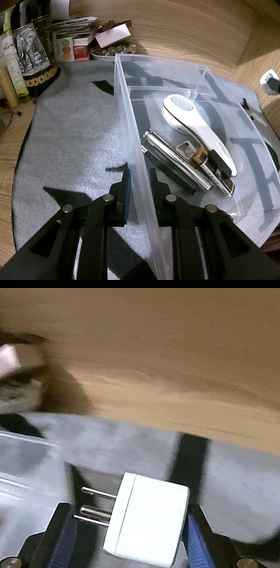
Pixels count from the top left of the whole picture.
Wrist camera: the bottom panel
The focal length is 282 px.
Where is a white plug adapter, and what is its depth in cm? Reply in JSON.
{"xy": [148, 520], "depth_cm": 11.0}
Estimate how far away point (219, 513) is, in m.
0.27
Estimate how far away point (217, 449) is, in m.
0.33
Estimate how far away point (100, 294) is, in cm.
32.7
